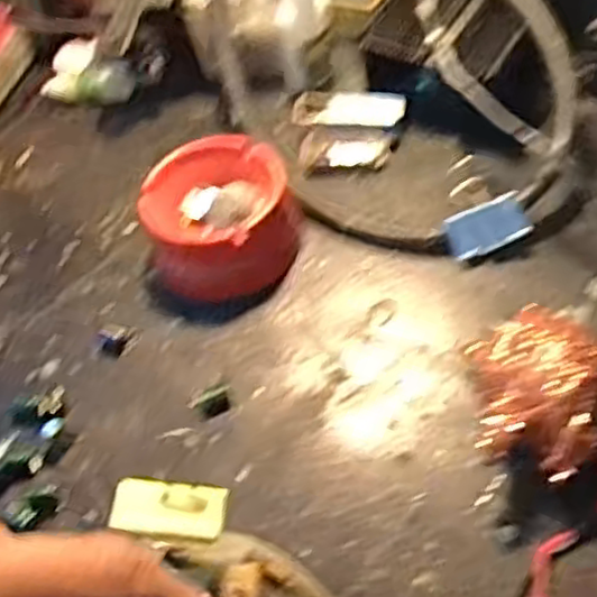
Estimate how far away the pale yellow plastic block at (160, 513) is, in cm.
32.1
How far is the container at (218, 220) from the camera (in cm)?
46.4
